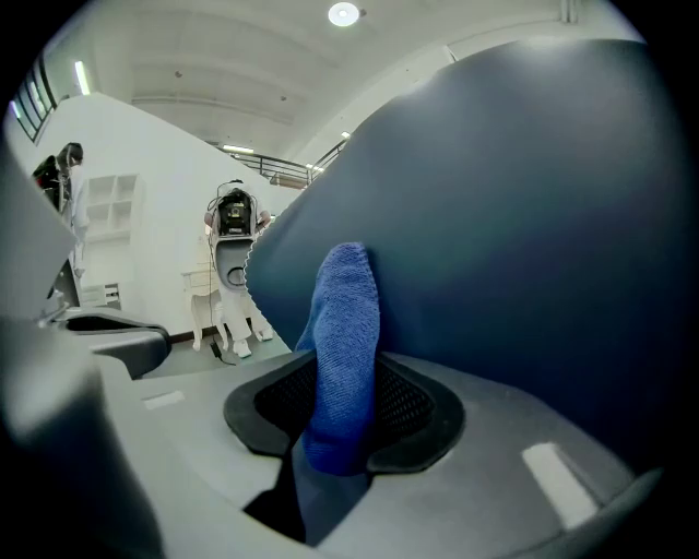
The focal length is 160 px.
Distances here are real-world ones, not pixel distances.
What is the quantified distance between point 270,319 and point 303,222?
127mm

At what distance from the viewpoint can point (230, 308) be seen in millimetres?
1186

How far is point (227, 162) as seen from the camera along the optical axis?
1.690 m

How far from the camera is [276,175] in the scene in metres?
3.861

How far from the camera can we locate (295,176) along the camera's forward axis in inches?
164.10

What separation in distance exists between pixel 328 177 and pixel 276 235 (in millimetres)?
84

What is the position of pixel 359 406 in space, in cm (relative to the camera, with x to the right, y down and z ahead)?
(0.6, 7.4, 7.8)

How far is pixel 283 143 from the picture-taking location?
495.5 centimetres

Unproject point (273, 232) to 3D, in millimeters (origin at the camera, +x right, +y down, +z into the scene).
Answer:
(-86, -49, 176)

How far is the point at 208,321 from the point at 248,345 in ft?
2.186

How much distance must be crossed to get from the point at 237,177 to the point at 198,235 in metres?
0.968

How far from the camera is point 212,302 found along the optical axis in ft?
4.525

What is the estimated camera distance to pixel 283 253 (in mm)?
167

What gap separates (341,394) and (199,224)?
7.773 ft

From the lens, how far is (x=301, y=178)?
4342mm

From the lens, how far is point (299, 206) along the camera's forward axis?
16.5 centimetres

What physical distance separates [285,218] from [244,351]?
146.3 centimetres

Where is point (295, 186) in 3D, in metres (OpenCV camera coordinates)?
(-1.550, -2.575, 4.313)
